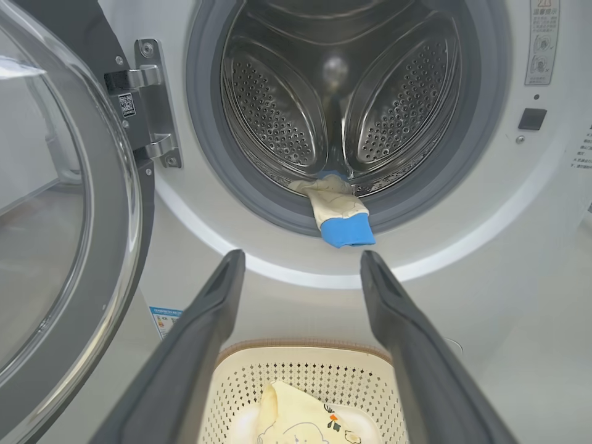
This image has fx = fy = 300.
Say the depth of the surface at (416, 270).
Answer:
approx. 40.6 centimetres
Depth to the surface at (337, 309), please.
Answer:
approx. 45.6 centimetres
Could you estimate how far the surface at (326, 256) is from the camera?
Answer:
approx. 42.4 centimetres
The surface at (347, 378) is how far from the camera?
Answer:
approx. 47.4 centimetres
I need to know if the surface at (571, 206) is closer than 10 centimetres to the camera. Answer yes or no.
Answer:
no
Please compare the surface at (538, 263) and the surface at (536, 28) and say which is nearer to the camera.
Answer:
the surface at (536, 28)
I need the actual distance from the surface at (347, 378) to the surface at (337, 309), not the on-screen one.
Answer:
approx. 11.6 centimetres
